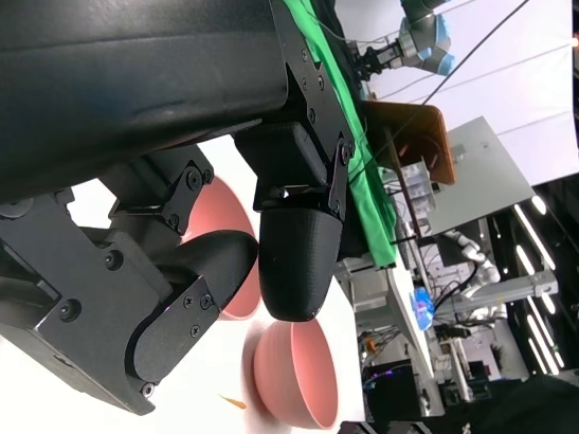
> At what distance from the camera does the green cloth @ (360, 174) appear in m?
Roughly 1.02 m.
> For the log: distance between the spot at (454, 245) and the green cloth @ (360, 174) in m?
Roughly 2.27 m.
> Which one is deeper in the image, the spot at (565, 159) or the spot at (454, 245)?
The spot at (454, 245).
> How do the spot at (486, 340) and the spot at (553, 82) compare, which is closer to the camera?
The spot at (553, 82).
